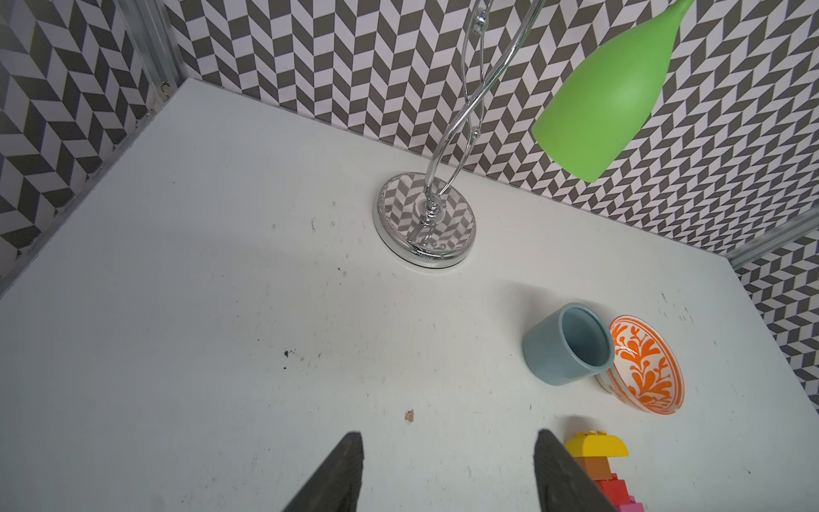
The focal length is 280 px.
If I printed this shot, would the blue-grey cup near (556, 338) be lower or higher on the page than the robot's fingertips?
In the shot, the blue-grey cup near (556, 338) appears higher than the robot's fingertips.
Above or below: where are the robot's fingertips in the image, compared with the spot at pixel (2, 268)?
The robot's fingertips appear below the spot at pixel (2, 268) in the image.
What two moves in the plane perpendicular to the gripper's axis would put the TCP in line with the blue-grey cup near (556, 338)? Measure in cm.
The in-plane displacement from the gripper axis to the blue-grey cup near (556, 338) amounts to 13.1cm to the right and 11.0cm down.
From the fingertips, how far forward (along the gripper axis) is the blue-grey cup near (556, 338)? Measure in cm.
18.8cm forward.
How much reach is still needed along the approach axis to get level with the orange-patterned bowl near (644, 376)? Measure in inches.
Approx. 8.9in.
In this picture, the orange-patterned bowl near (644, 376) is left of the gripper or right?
It's right for the orange-patterned bowl near (644, 376).
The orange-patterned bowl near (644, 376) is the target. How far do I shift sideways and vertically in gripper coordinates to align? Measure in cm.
Move the gripper 28.2cm to the right and 19.9cm down.
